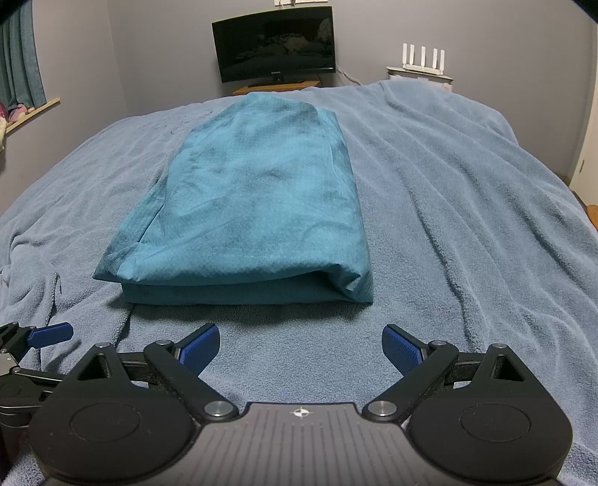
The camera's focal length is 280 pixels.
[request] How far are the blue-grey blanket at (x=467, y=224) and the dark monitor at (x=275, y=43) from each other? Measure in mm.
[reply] roughly 1717mm
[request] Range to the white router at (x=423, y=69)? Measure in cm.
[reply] roughly 126.0cm
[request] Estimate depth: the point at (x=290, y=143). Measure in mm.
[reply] roughly 358mm
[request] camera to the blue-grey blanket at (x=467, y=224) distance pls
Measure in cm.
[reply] roughly 30.0cm
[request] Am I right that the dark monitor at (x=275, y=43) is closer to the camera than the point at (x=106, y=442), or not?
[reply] nope
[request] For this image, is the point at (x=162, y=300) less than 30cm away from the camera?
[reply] yep
